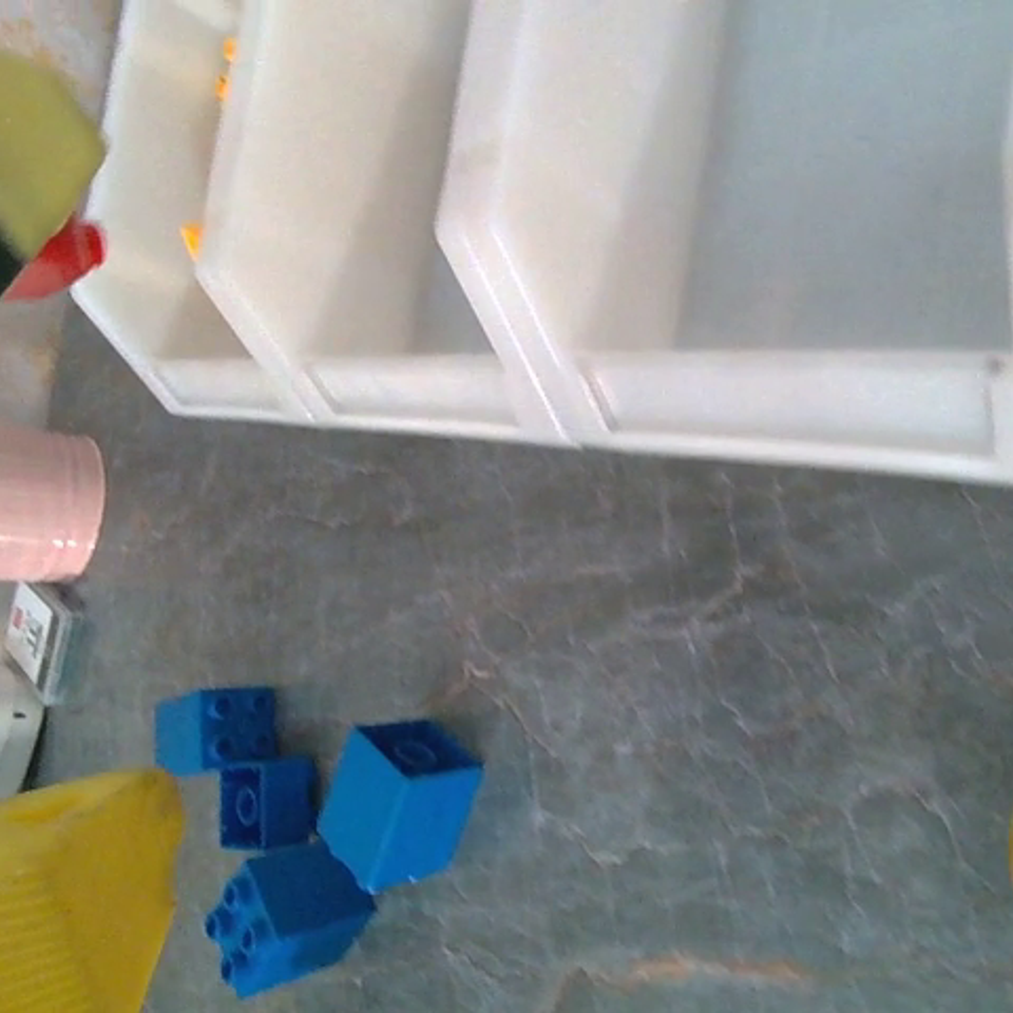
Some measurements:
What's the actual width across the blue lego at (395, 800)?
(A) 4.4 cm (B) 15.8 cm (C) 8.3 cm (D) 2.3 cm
(A) 4.4 cm
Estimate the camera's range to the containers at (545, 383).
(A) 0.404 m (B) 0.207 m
(B) 0.207 m
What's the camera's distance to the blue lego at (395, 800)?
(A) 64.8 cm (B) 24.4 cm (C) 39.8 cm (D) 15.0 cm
(B) 24.4 cm
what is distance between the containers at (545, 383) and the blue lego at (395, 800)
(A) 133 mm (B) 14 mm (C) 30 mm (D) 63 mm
(A) 133 mm
